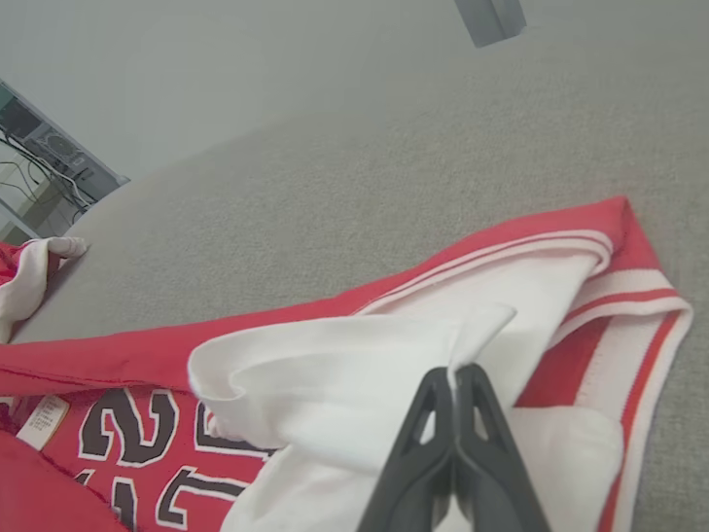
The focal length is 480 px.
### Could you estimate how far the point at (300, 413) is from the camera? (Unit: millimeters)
149 millimeters, roughly.

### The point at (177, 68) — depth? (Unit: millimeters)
Somewhere near 887 millimeters.

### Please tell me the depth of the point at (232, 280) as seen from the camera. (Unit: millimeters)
It's roughly 289 millimeters from the lens.

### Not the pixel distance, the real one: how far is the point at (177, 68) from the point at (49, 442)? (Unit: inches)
Straight line: 29 inches.

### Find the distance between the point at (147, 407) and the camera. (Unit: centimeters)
Roughly 25 centimeters.

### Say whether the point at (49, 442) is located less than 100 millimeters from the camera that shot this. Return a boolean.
false

